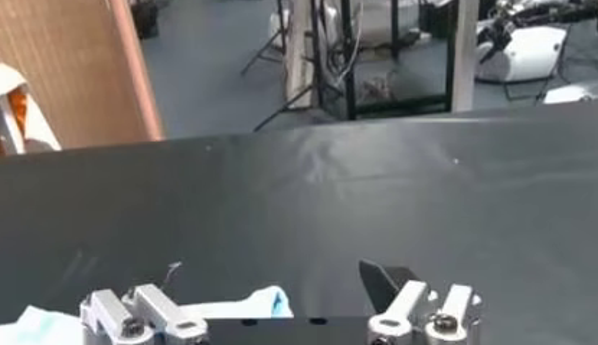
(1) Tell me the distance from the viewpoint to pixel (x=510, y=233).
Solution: 40 centimeters.
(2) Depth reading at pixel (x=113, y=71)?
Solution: 191 centimeters.
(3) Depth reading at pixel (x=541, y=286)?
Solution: 35 centimeters.
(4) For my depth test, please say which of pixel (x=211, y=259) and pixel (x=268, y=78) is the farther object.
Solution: Pixel (x=268, y=78).
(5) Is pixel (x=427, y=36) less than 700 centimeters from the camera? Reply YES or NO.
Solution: YES.
